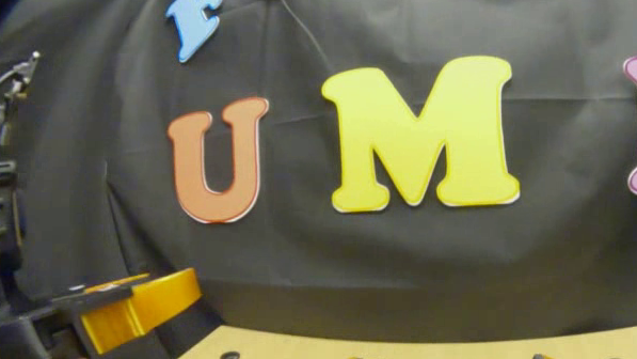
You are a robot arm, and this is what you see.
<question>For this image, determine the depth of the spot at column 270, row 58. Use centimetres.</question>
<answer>approx. 74.6 centimetres</answer>
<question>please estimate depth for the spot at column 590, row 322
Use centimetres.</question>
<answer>approx. 48.8 centimetres</answer>
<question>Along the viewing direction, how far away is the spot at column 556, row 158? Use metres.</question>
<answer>approx. 0.493 metres</answer>
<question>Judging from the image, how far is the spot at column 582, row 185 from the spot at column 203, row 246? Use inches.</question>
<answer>approx. 33.5 inches</answer>
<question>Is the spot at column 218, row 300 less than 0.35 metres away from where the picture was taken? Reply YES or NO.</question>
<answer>NO</answer>
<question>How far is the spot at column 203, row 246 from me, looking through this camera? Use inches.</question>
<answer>approx. 32.3 inches</answer>
